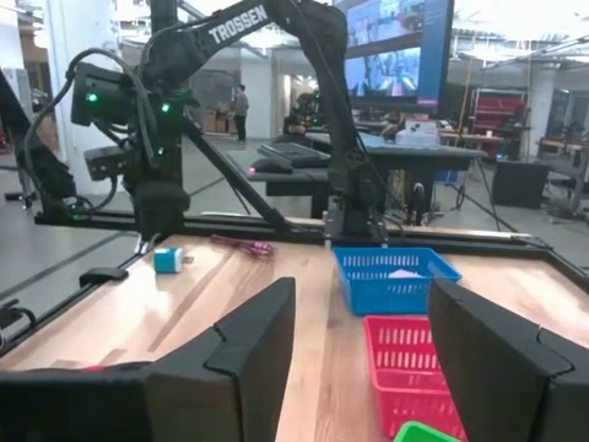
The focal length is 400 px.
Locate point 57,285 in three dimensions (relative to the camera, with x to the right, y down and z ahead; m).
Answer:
(-1.247, 0.341, 2.185)

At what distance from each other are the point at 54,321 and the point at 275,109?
11.446 ft

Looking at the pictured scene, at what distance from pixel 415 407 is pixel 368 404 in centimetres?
7.1

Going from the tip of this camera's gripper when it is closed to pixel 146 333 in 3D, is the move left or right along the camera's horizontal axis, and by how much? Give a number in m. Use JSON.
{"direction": "left", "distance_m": 0.186}

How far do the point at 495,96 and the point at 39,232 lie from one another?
4090 millimetres

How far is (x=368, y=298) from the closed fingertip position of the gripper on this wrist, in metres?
0.410

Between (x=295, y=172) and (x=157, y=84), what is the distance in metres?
0.624

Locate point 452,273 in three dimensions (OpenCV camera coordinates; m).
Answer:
(0.210, 0.069, 0.512)

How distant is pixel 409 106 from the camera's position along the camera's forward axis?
1.186 meters

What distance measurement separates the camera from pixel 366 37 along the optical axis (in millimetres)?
1271

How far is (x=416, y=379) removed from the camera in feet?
1.241

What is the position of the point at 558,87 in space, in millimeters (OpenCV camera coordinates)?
(2605, -1313, 3707)

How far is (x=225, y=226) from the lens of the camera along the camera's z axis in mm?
802

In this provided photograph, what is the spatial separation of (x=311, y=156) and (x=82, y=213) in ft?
2.217

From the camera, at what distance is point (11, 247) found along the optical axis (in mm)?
2680

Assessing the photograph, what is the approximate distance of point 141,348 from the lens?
17.20 inches

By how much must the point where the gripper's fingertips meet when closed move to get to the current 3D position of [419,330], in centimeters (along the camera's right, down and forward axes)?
(10.4, 8.9, 27.4)

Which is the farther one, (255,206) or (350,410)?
(255,206)

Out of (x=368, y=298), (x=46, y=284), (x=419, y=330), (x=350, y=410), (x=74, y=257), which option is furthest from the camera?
(x=74, y=257)

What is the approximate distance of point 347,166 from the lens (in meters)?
0.709

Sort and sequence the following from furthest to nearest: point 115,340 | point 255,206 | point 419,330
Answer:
point 255,206
point 115,340
point 419,330

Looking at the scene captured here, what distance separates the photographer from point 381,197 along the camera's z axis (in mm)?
747

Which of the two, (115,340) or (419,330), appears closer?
(419,330)

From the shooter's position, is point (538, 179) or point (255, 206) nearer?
point (255, 206)

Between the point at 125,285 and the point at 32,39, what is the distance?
432.9 cm

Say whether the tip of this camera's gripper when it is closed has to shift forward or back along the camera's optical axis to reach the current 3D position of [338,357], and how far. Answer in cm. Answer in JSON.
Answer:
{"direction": "forward", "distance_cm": 31.5}

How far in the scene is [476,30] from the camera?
3.650 m
